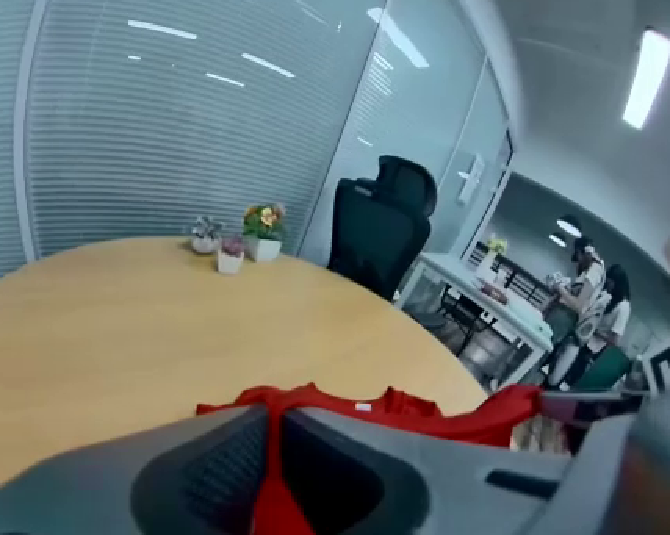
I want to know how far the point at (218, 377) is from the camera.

25 centimetres

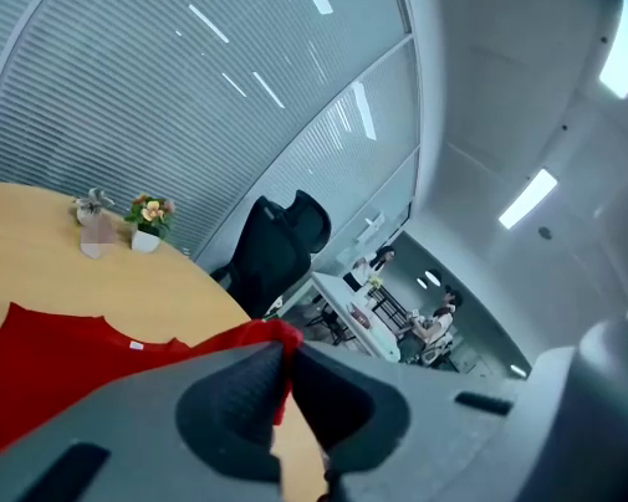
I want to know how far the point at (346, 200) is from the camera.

150 centimetres

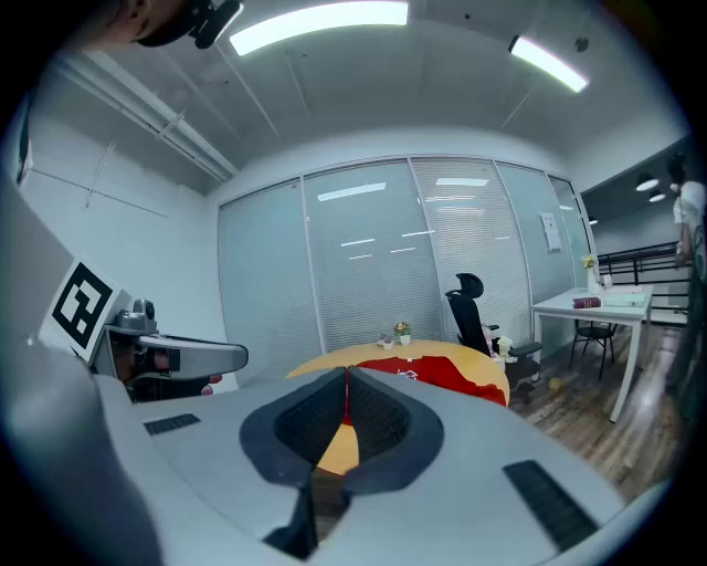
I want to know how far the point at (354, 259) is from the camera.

142 centimetres

